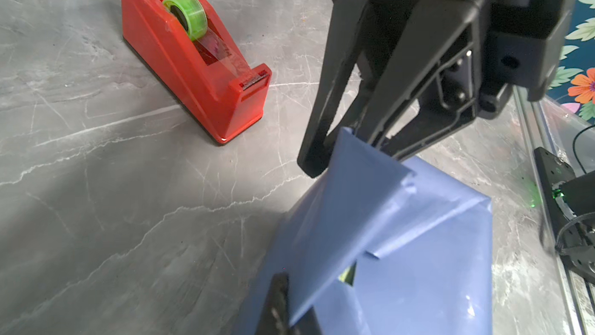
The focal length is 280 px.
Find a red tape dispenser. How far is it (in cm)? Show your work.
Pixel: (190, 53)
Opposite edges: (159, 78), (221, 21)
Apparent span = √((221 − 159)² + (78 − 21)²) = 84 px
Real span ≈ 7.8 cm
Distance = focal length × real span / apparent span = 280 × 7.8 / 84 = 26.0 cm
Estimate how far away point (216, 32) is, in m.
0.268
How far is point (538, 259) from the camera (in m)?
0.357
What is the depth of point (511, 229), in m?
0.367
